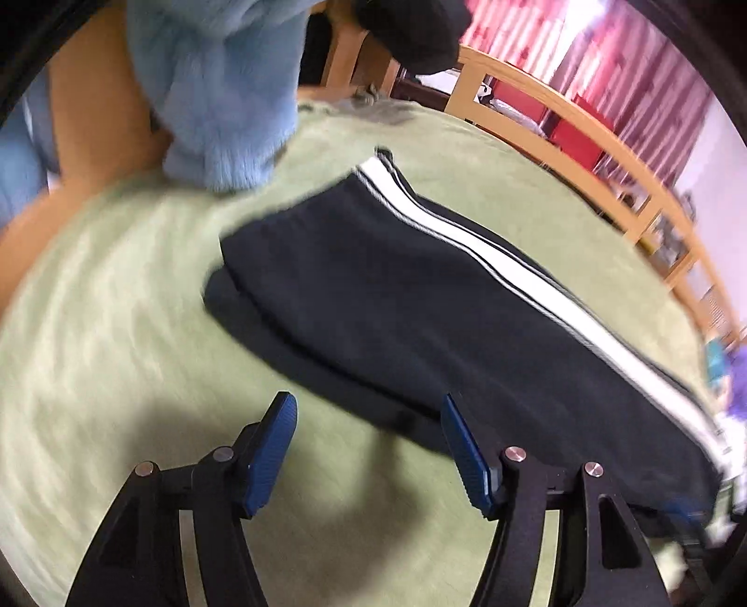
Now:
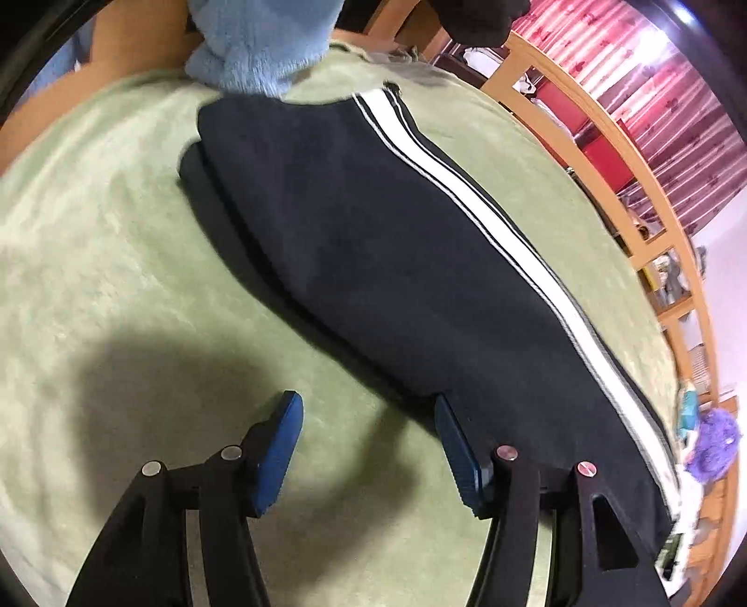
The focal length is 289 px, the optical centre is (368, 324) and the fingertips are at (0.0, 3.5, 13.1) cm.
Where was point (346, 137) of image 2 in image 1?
[360, 218]
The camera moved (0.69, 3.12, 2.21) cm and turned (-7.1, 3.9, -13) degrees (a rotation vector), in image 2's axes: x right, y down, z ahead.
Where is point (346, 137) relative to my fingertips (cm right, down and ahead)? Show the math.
In image 1: (360, 218)
Lens distortion: too large to triangulate
Estimated depth: about 17.1 cm
Right of the camera: about -1.5 cm
Down from the camera: about -13.1 cm
Offset = (right, down, depth) - fingertips = (-1.5, -13.1, 17.1) - (0.0, 3.5, 13.1) = (-1.5, -16.6, 4.0) cm
Between the fingers? no
